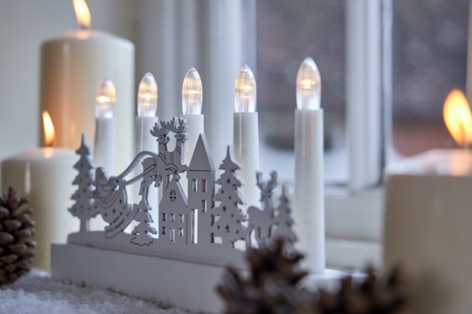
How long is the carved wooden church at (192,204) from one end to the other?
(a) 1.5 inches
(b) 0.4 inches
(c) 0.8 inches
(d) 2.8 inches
(d)
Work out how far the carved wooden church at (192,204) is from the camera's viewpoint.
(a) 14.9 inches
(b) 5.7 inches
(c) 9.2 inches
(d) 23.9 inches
(d)
